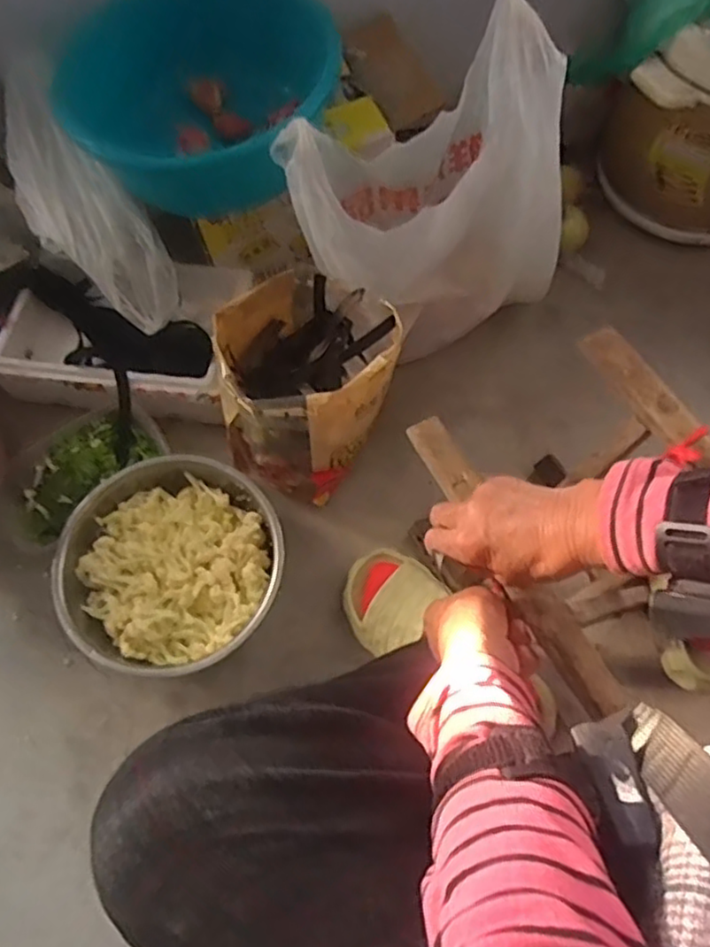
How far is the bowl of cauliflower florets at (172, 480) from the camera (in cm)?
76.3
